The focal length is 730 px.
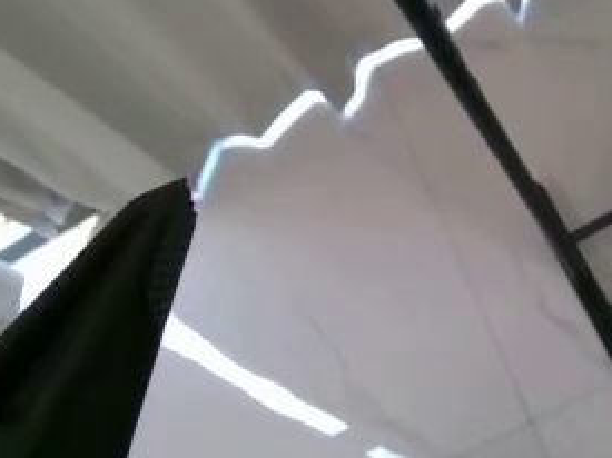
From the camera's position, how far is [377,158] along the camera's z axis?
1445 mm

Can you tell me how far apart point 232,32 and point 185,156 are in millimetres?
333

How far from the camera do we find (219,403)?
1378mm

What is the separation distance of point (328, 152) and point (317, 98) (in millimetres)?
124

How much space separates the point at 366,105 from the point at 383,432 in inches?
26.98

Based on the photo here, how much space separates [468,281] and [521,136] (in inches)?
11.58

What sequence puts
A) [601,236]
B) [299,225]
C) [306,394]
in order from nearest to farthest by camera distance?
1. [601,236]
2. [306,394]
3. [299,225]

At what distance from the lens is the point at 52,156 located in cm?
156.1

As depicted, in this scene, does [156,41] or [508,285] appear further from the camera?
[156,41]

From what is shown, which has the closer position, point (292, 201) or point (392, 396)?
point (392, 396)

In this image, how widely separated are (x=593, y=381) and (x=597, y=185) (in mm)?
339

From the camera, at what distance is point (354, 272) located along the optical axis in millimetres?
1353

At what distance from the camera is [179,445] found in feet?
4.540

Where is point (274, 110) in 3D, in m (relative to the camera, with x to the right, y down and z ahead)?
(-0.060, -0.257, 1.590)

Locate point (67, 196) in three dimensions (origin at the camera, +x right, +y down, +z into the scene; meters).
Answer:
(-0.504, -0.070, 1.654)

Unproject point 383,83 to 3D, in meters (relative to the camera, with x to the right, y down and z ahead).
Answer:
(0.169, -0.308, 1.525)

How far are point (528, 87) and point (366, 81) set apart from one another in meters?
0.363

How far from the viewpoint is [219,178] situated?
1649 mm

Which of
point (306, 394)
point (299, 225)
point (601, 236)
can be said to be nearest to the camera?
point (601, 236)

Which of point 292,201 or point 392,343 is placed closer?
point 392,343

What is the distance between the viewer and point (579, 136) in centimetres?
123.4

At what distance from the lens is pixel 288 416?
1288 millimetres

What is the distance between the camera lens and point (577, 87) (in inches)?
50.37
